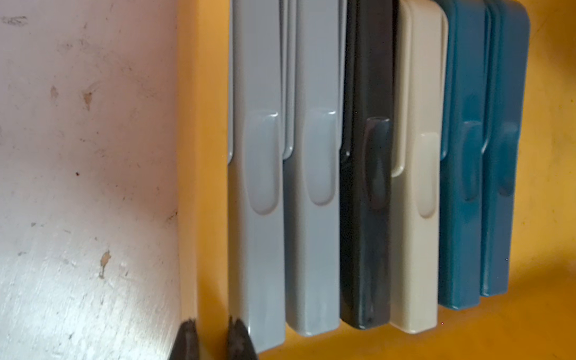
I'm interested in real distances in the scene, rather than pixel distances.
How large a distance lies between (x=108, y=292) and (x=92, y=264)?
14 millimetres

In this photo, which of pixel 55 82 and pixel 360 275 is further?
pixel 360 275

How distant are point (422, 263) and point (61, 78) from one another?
0.170 m

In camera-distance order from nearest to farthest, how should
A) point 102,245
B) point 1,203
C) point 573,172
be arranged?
point 1,203
point 102,245
point 573,172

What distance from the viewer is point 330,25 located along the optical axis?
0.447 feet

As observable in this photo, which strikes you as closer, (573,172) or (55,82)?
(55,82)

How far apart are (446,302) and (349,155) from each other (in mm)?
97

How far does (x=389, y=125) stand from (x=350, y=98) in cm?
2.2

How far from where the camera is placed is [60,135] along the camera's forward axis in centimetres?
11.7

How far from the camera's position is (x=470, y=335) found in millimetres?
247

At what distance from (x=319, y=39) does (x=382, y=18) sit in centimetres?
3.4

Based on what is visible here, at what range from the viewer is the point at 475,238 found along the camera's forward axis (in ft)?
0.675

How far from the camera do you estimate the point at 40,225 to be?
0.119 metres

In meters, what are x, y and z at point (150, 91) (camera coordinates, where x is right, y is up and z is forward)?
(-0.056, 0.034, 0.133)

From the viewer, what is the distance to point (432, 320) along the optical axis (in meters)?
0.193

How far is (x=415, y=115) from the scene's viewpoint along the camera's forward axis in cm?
16.8

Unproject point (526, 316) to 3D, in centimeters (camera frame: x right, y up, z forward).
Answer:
(14.3, -7.7, 27.1)

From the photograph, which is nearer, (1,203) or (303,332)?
(1,203)

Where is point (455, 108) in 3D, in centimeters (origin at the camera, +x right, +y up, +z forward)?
(7.5, 3.3, 18.6)

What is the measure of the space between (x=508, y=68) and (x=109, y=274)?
0.691 ft

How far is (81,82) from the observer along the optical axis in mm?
118

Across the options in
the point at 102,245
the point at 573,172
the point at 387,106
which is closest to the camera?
the point at 102,245

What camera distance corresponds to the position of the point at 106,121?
12.6 cm
